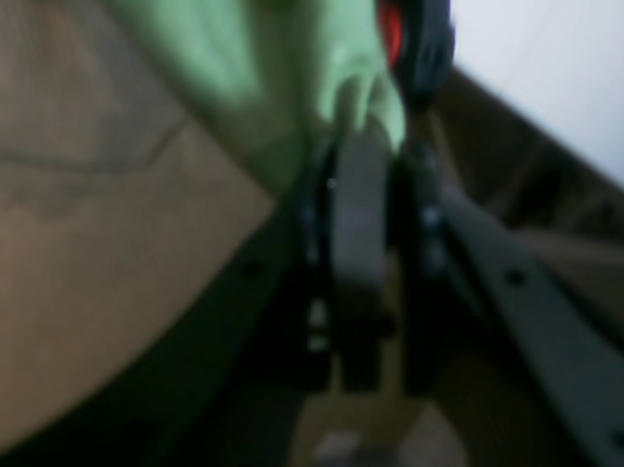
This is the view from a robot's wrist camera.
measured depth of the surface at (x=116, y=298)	1200 millimeters
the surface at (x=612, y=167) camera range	410 millimeters
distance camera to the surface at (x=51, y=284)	1117 millimeters
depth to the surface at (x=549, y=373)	62 millimeters
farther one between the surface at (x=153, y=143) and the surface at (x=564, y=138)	the surface at (x=153, y=143)
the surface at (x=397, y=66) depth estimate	215 millimeters
